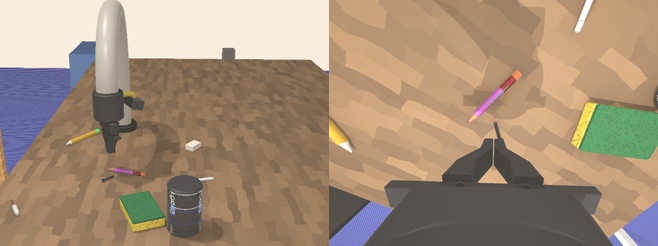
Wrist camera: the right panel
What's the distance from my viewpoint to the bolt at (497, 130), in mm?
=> 192 millimeters
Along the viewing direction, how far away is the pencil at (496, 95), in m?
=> 0.171 meters
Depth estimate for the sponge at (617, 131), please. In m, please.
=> 0.170 meters
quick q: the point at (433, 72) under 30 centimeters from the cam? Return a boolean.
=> true
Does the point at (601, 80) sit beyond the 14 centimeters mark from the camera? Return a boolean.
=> true
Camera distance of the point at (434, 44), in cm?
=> 16.1 centimeters
